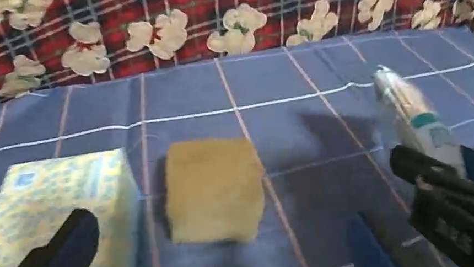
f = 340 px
[request] If you were aiming the camera, would you swing it left or right to put the yellow-white tissue pack at pixel (36, 197) dead centre?
[reply] Left.
[request] Sweeping a vertical line from the image's left edge toward its right, would it reach the yellow-white tissue pack at pixel (36, 197) before the yellow sponge at pixel (214, 177)?
[reply] Yes.
